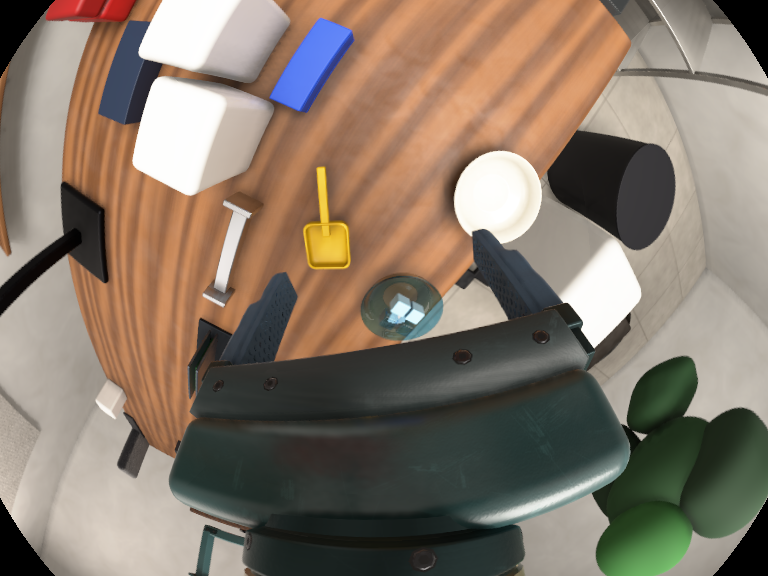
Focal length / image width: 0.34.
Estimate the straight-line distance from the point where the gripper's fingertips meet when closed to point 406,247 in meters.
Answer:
0.187

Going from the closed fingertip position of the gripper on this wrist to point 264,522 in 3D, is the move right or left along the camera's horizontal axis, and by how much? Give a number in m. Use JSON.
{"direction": "left", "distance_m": 0.021}

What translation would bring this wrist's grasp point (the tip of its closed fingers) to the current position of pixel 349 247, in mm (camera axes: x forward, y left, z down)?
(166, 39, -36)

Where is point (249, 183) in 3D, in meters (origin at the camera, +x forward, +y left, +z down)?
(0.276, 0.164, -0.128)

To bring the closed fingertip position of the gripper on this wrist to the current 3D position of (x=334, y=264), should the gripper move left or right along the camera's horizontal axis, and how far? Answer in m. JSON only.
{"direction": "left", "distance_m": 0.061}

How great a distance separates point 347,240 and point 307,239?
5.1cm

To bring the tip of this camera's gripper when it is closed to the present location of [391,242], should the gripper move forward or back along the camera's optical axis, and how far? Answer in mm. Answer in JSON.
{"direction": "forward", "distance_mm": 176}

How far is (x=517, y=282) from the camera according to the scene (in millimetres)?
95

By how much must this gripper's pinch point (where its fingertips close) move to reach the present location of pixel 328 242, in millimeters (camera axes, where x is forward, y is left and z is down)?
(170, 67, -44)

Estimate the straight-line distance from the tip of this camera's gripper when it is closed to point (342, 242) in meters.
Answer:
0.183

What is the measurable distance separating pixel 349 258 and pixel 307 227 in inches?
2.56

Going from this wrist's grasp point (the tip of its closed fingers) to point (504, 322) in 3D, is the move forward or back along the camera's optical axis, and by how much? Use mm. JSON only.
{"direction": "back", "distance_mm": 89}

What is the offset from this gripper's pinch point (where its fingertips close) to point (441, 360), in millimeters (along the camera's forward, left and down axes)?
(-93, -16, 30)

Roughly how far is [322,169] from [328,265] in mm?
123

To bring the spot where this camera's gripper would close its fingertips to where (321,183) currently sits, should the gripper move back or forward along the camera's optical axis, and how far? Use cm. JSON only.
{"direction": "forward", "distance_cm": 11.9}

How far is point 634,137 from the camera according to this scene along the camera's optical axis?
2.547 feet

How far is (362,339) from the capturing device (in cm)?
42.1

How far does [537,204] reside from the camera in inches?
10.39

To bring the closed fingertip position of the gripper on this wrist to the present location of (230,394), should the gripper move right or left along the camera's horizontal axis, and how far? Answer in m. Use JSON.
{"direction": "left", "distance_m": 0.041}

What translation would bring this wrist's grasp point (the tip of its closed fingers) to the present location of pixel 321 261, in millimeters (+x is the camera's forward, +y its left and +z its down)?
(184, 79, -21)
